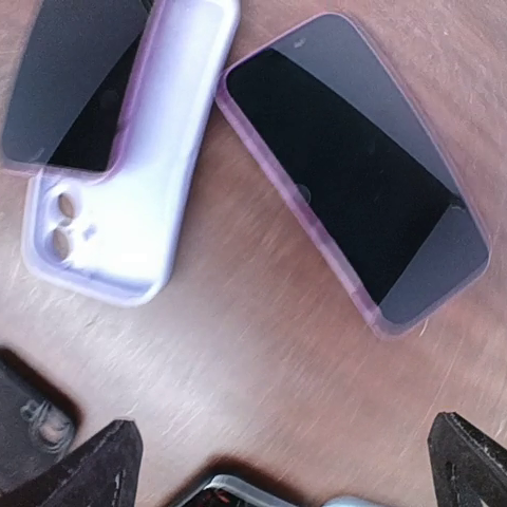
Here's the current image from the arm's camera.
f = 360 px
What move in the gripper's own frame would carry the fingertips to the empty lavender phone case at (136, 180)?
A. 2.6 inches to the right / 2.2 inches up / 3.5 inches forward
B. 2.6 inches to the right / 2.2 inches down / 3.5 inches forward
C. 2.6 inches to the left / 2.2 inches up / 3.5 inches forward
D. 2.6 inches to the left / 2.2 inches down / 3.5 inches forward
C
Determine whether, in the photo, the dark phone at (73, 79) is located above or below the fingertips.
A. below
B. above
B
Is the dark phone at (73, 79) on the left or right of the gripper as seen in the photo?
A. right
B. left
B
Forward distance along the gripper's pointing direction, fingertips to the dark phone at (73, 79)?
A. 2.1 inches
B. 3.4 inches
B
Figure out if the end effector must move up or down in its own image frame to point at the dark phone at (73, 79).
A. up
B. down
A
